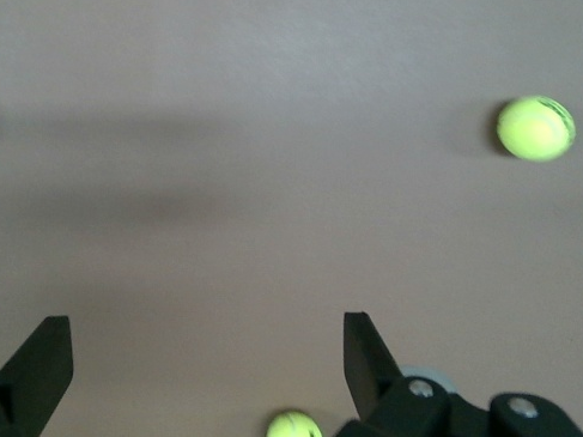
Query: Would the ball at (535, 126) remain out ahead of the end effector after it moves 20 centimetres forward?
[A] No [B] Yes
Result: B
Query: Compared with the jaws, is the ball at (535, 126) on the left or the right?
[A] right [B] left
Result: A
